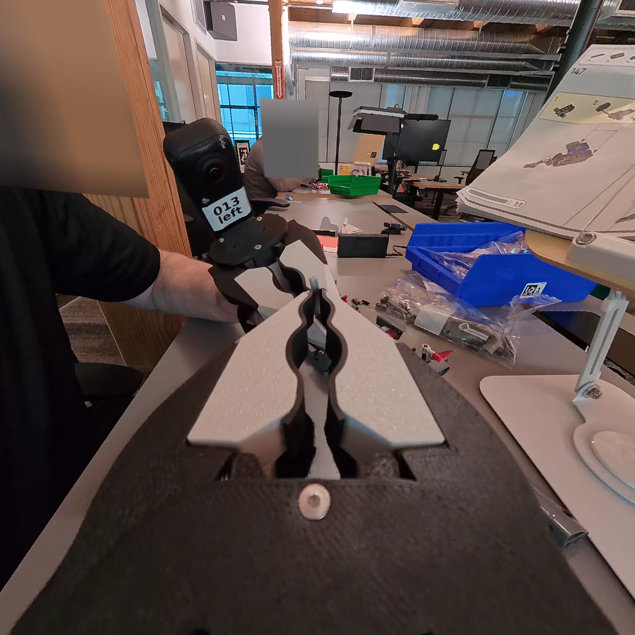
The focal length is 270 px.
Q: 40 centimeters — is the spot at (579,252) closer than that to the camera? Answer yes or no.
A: yes
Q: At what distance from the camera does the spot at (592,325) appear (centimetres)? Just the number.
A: 43.6
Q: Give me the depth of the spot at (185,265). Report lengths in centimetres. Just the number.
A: 41.2
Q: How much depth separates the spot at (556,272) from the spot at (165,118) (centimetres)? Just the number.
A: 318.5
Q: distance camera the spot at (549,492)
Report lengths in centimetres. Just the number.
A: 21.7
